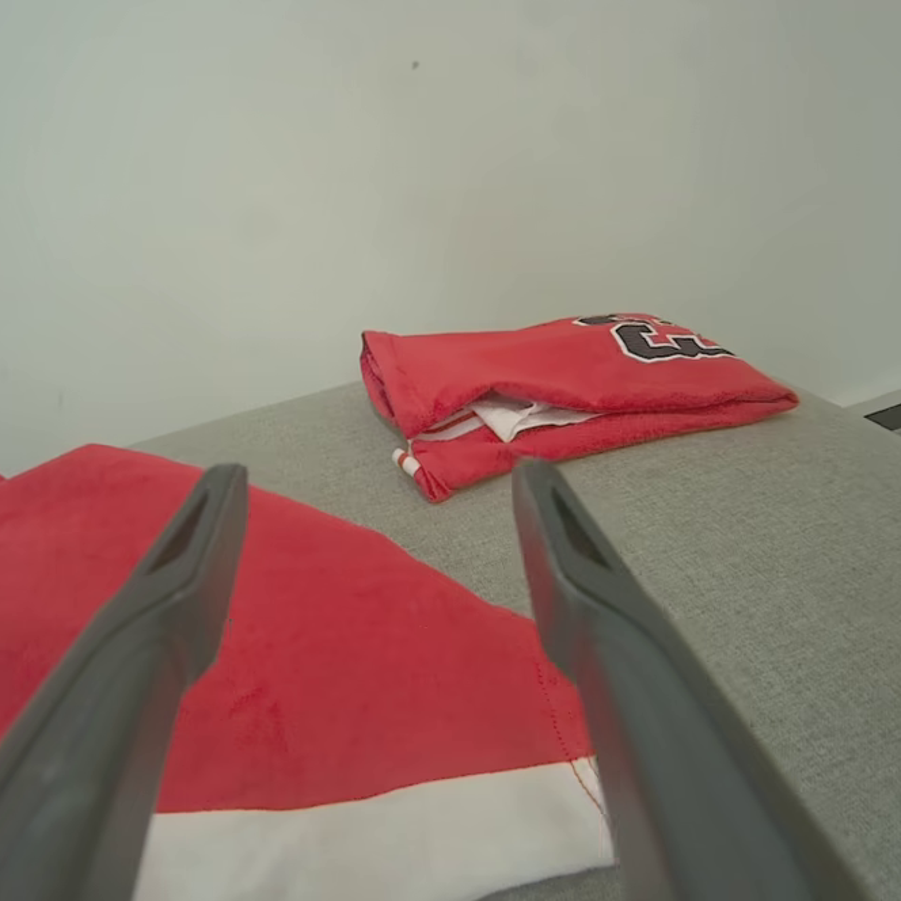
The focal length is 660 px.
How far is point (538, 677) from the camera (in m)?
0.21
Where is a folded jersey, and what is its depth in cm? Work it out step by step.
Pixel: (566, 379)
Opposite edges: (385, 417), (789, 389)
Span in pixels = √((789 - 385)² + (417 - 389)²) = 405 px
Actual span ≈ 21.2 cm
Distance = focal length × actual span / span in pixels = 660 × 21.2 / 405 = 34.5 cm
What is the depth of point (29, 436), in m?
0.61
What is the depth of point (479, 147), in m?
0.59
